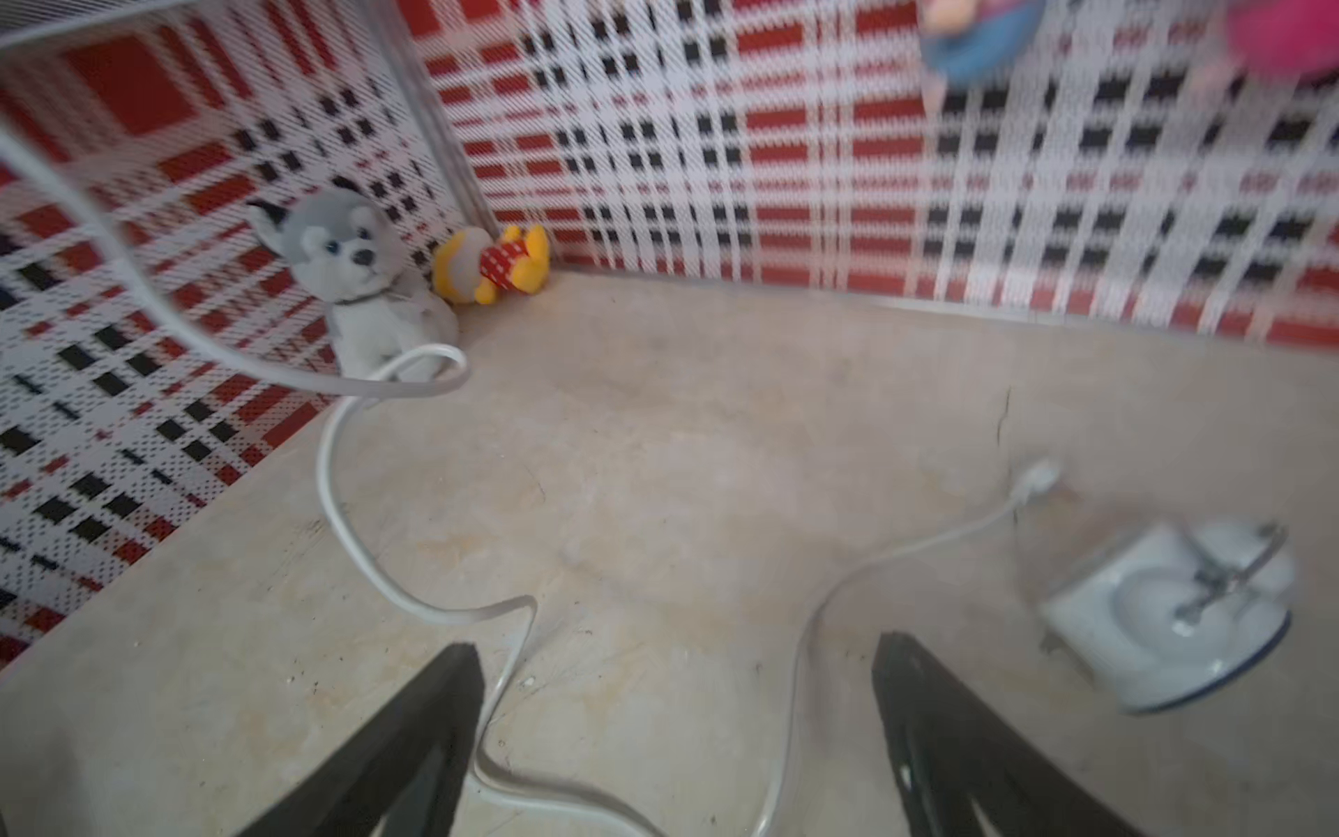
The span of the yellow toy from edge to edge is 3.9 inches.
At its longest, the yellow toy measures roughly 6.8 inches.
